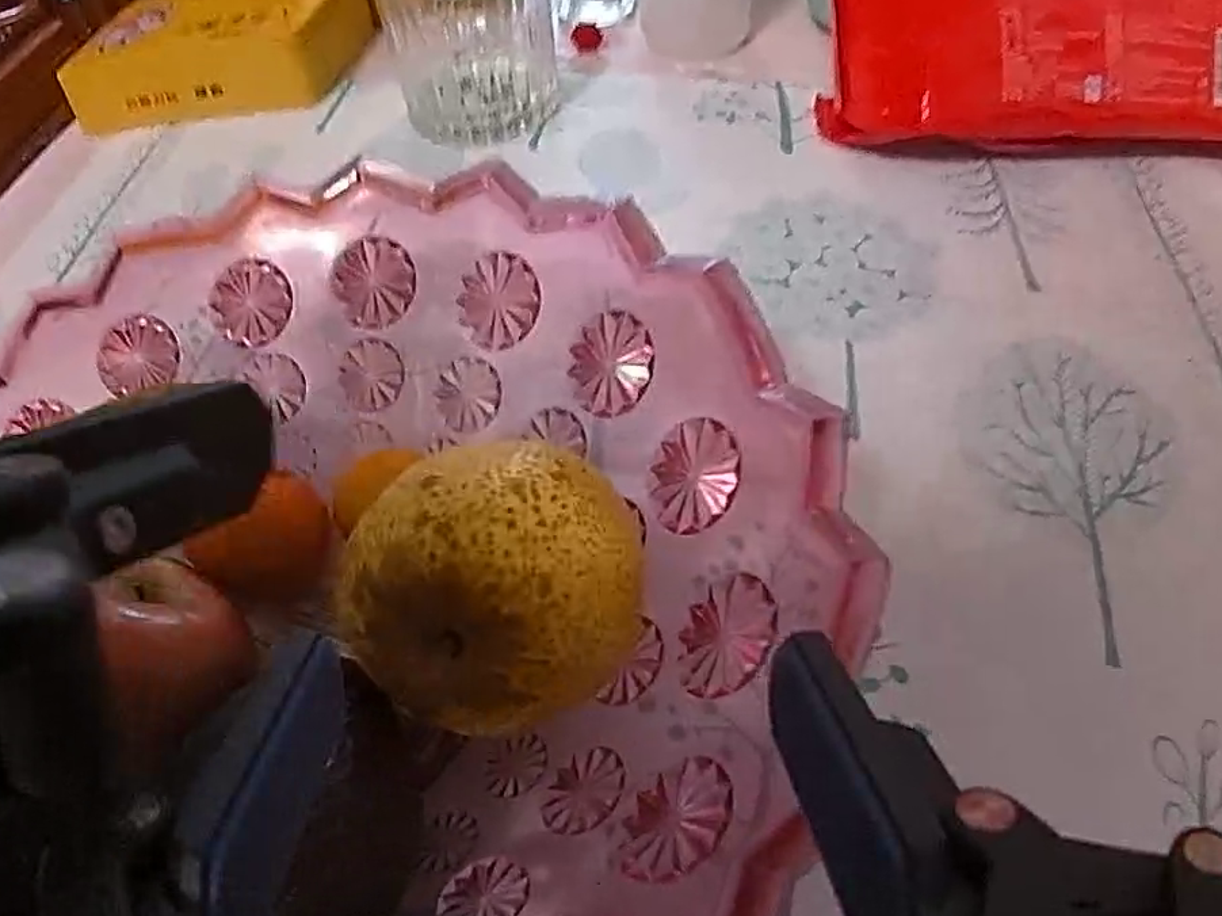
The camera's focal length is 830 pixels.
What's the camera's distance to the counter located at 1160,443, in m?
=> 0.240 metres or so.
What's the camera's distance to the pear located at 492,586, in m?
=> 0.164 metres or so.
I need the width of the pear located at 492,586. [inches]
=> Something like 2.7 inches.
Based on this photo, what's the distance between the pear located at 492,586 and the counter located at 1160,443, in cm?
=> Best guess: 24.4 centimetres.
